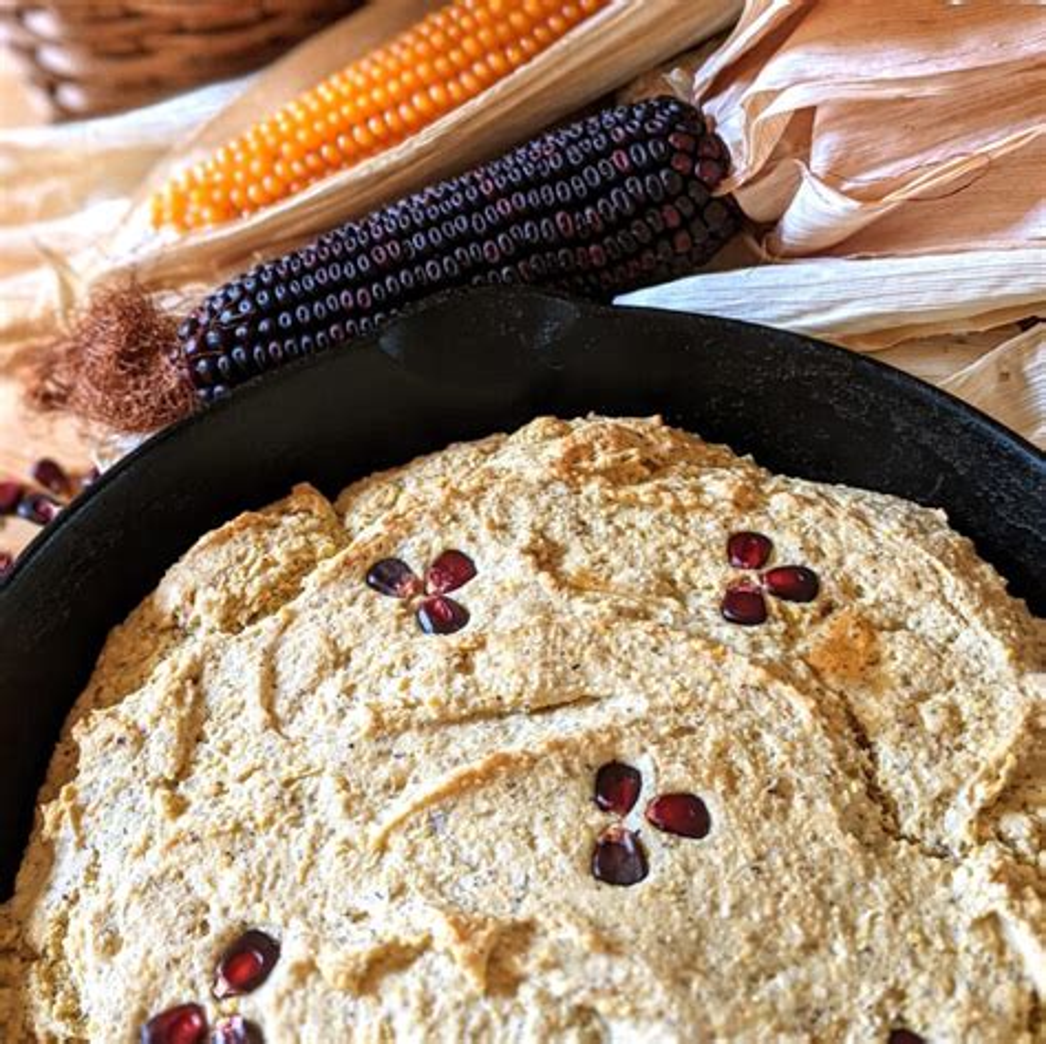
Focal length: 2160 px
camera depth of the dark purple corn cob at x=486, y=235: 528 millimeters
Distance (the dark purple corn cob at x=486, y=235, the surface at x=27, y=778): 170 millimeters
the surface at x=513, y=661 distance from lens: 448 millimeters
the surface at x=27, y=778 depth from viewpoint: 471 millimeters
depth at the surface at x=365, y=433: 510 millimeters
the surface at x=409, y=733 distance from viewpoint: 443 millimeters
